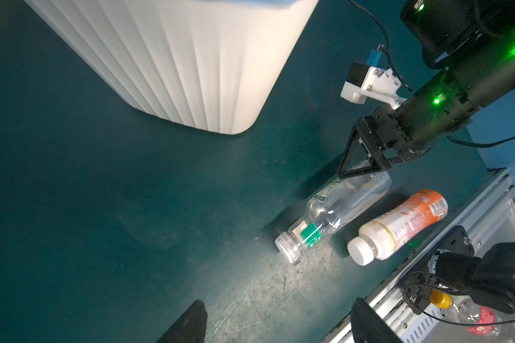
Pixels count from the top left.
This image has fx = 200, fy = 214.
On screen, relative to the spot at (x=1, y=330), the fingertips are higher.
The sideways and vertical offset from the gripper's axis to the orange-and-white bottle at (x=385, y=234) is 0.16m to the right and 0.11m down.
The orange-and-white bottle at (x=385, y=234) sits 0.25m from the gripper's fingertips.
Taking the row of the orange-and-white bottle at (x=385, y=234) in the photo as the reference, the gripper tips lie below it.
